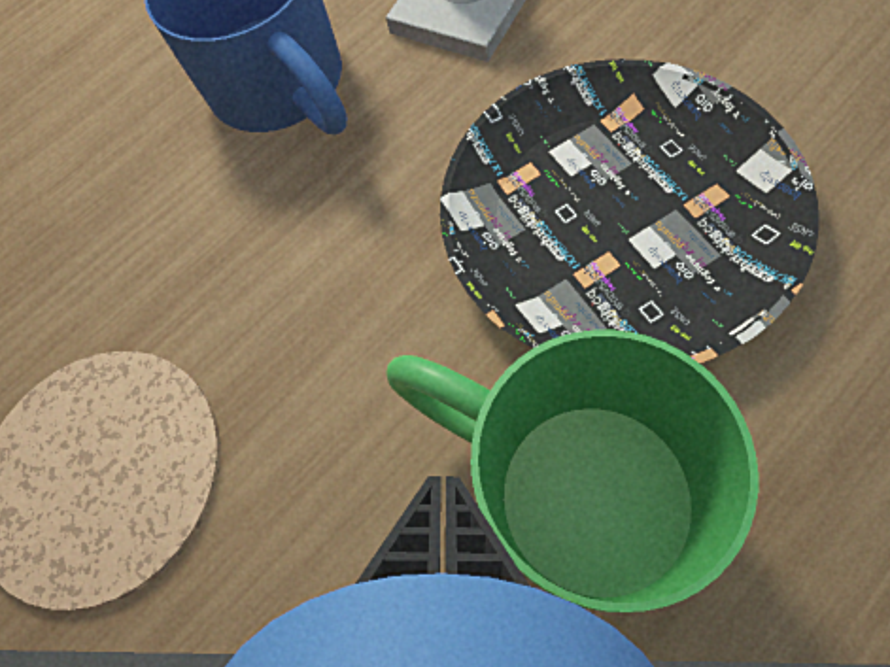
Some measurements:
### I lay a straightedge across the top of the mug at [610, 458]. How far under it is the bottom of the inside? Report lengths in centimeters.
5.8

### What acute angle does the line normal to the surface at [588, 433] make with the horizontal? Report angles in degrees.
90

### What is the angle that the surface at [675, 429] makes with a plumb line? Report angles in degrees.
5

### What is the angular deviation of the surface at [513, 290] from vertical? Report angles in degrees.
61

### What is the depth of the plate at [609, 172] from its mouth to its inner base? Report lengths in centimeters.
1.2

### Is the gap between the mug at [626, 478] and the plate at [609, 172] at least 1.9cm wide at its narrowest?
Nope

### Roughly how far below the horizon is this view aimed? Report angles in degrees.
66

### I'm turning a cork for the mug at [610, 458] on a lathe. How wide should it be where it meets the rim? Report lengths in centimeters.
6.8

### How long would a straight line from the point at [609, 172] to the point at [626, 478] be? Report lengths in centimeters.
12.6

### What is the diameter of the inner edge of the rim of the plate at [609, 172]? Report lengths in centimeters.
13.5

